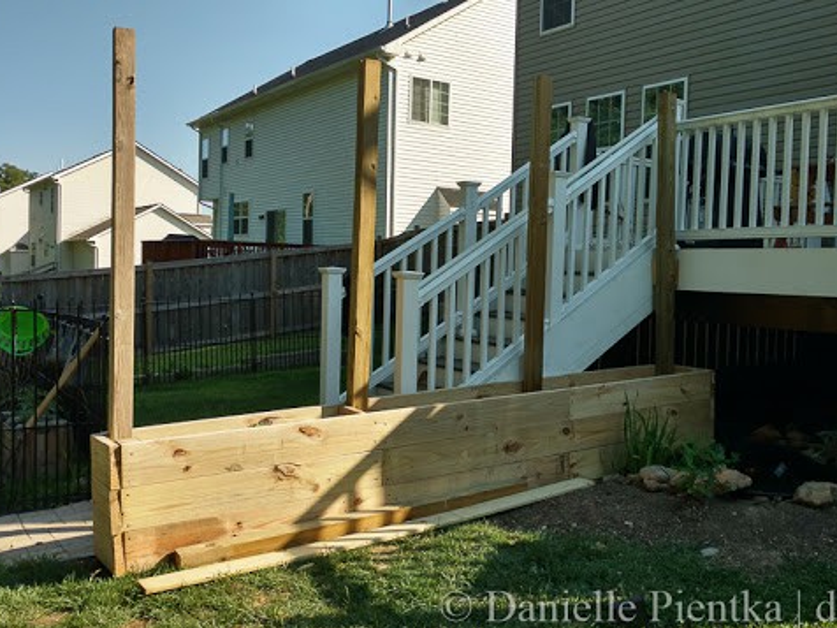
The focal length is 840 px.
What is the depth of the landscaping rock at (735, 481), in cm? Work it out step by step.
Edges: (715, 480), (752, 480)
Physical span ≈ 20.6 cm
Span in pixels = 752 - 715 = 37 px
Distance from the camera = focal length × physical span / span in pixels = 840 × 20.6 / 37 = 467.7 cm
